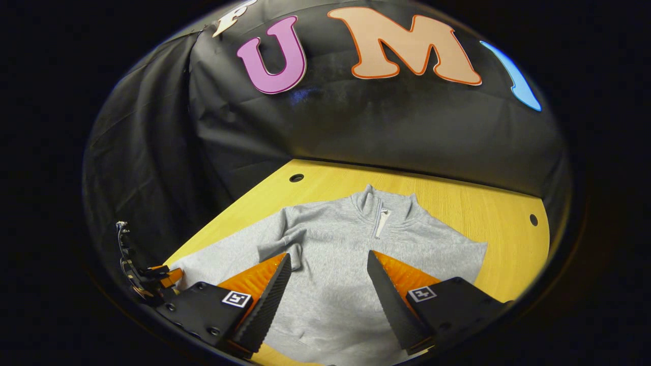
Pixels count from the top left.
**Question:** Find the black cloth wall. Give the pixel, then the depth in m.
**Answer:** (x=356, y=127), 0.455 m

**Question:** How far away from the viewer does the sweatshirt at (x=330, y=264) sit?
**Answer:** 0.267 m

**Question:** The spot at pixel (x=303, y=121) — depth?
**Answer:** 0.502 m

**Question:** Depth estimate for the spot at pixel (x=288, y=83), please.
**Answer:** 0.391 m

